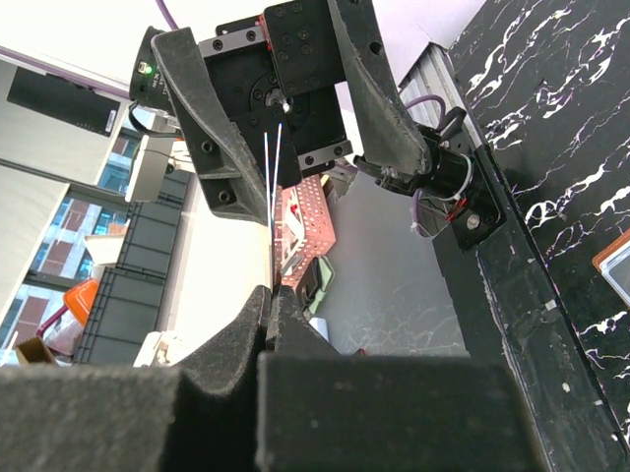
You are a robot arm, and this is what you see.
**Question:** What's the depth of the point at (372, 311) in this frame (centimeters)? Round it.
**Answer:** Approximately 70 cm.

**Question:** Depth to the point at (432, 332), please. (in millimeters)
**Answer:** About 552 mm.

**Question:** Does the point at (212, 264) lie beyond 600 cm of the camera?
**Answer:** no

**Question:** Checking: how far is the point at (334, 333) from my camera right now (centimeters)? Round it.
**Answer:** I'd say 80 cm.

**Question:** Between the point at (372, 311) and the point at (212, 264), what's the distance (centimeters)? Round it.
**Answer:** Just about 197 cm.

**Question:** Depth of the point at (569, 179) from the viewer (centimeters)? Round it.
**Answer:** It's 44 cm away.

